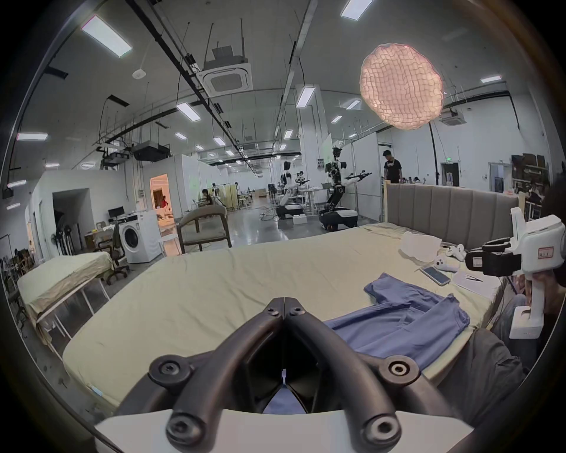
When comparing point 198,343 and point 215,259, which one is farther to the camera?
point 215,259

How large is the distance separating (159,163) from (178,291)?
7899 mm

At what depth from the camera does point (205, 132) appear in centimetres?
668.6

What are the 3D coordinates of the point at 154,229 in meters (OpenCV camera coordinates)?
(-2.347, 0.054, 2.448)

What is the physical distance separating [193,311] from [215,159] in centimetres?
849.4

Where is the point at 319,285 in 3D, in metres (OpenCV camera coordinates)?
(0.144, 0.234, 0.633)

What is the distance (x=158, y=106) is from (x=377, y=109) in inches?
285.88

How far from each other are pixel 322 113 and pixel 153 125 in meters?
7.268

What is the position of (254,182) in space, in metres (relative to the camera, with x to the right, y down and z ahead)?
(-1.394, -2.133, 7.753)

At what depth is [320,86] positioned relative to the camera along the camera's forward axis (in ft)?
17.305

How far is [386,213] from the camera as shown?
4.406 ft

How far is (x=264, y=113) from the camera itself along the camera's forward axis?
22.428 feet

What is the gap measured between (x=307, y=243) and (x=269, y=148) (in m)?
8.058

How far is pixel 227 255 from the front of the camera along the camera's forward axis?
3.500ft

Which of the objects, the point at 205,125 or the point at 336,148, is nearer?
the point at 336,148

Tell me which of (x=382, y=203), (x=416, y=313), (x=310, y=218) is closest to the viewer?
(x=416, y=313)

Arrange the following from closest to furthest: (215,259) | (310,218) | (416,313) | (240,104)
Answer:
1. (416,313)
2. (215,259)
3. (310,218)
4. (240,104)

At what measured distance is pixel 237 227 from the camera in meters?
4.435

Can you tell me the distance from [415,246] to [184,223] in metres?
2.148

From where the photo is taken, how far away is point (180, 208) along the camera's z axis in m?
6.343

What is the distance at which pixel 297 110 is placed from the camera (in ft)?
18.970

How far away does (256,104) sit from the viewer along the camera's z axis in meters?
6.123
